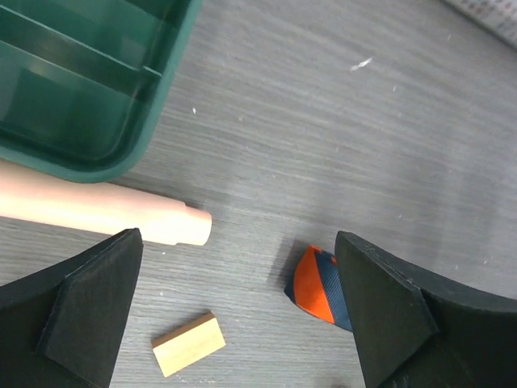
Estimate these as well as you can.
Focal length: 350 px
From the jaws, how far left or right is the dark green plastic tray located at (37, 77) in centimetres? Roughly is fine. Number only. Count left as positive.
13
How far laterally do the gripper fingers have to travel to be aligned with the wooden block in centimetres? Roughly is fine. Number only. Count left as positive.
4
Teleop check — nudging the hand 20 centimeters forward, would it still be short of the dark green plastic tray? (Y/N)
N
